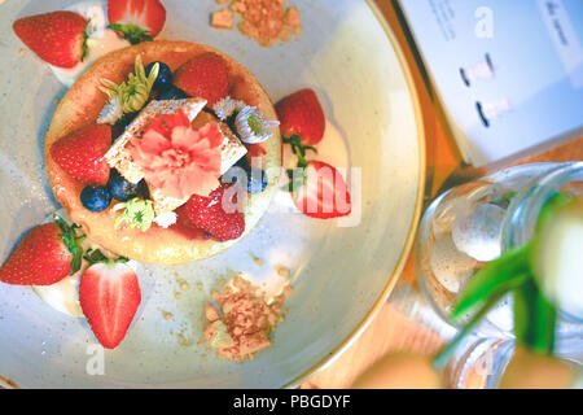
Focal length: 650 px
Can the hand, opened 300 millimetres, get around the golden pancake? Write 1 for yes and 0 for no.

1

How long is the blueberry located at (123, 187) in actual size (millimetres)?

Maybe 17 millimetres.

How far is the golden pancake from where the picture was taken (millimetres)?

I'd estimate 311 millimetres.

